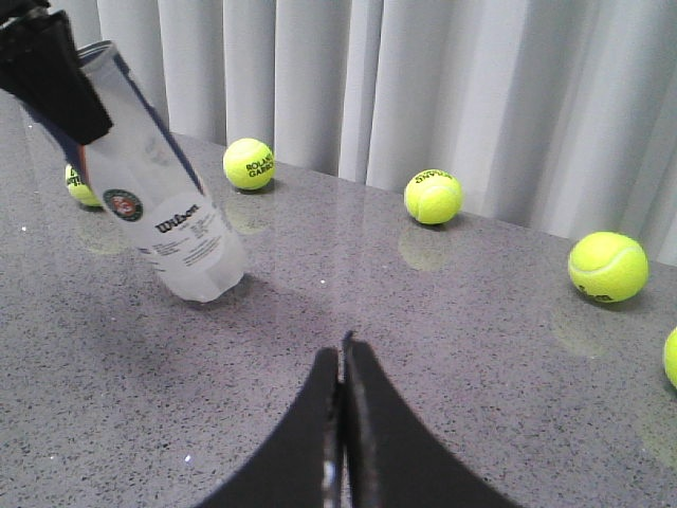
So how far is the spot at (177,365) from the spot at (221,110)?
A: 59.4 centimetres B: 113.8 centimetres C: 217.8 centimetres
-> A
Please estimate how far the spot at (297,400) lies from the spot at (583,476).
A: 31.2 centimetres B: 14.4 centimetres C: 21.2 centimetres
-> A
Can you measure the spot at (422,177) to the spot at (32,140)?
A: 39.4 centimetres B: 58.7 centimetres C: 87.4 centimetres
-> B
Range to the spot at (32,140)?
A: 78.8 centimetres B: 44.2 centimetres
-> A
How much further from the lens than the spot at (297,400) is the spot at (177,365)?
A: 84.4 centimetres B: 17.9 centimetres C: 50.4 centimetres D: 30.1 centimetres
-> D
